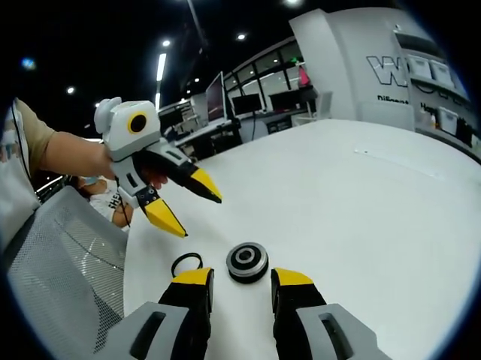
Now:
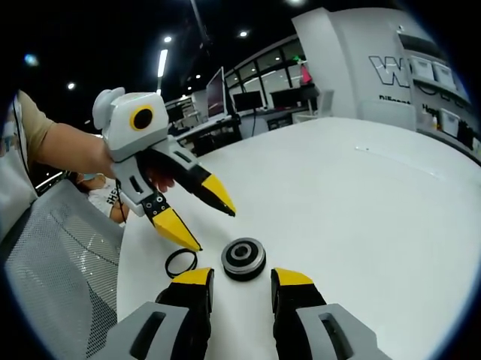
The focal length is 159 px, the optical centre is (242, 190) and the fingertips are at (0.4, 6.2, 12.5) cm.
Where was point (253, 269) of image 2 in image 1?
[256, 272]
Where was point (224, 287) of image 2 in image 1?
[228, 289]
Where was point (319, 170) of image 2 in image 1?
[318, 174]
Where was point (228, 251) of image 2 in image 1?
[232, 255]
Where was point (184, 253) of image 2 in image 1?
[189, 257]
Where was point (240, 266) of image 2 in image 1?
[244, 269]
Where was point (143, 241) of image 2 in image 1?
[147, 244]
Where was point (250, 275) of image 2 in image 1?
[254, 278]
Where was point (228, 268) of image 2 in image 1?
[232, 272]
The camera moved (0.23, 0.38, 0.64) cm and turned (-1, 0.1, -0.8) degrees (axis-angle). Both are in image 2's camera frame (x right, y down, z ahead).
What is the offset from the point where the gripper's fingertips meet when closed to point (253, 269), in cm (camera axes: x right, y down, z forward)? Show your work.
In image 1: (256, 272)
Lens distortion: small
Corrected for the turn = (256, 272) rotated by (1, -0.1, 0.8) degrees = (254, 269)
Disparity in x = 254 - 253 = 1 px, too small to triangulate
Depth ~ 12.8 cm
Right of the camera ~ 1.0 cm
Down from the camera ~ 7.0 cm
From the fingertips = (right, down, depth) - fingertips = (1.0, 7.0, 12.8) - (0.4, 6.2, 12.5) = (0.6, 0.8, 0.3) cm
Between the fingers? yes
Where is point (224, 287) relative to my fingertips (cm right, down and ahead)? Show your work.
In image 1: (228, 289)
Lens distortion: too large to triangulate
Depth ~ 13.1 cm
Right of the camera ~ -1.7 cm
Down from the camera ~ 9.3 cm
From the fingertips = (right, down, depth) - fingertips = (-1.7, 9.3, 13.1) - (0.4, 6.2, 12.5) = (-2.1, 3.1, 0.6) cm
Between the fingers? no
